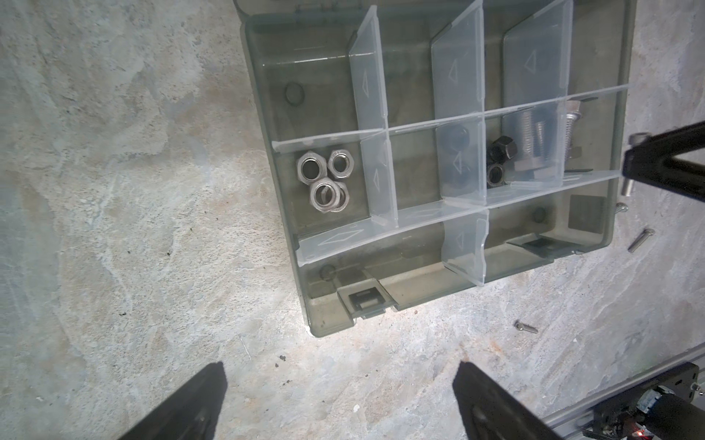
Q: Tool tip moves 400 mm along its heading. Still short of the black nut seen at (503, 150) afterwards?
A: no
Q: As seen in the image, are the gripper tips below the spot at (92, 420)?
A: no
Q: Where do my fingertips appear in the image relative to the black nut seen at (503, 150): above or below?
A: below
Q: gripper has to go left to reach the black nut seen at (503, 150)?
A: no
